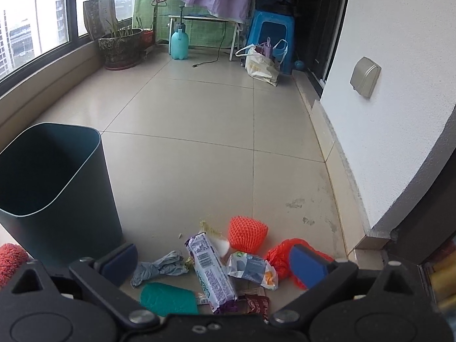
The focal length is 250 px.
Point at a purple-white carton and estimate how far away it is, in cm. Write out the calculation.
Position in the image: (210, 269)
Edge pixels: (197, 276), (222, 266)
Apparent size = √((222 - 197)² + (276 - 266)²) = 27 px
Physical size ≈ 5.4 cm
Depth = focal length × physical size / apparent size = 250 × 5.4 / 27 = 50.0 cm
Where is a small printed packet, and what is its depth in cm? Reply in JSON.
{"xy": [252, 269], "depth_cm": 48.1}
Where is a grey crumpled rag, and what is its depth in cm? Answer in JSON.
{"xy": [161, 267], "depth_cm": 49.1}
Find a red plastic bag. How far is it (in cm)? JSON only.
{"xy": [281, 259], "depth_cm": 51.0}
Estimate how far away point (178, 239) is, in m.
0.580
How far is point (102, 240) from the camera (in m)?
0.431
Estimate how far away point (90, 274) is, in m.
0.075
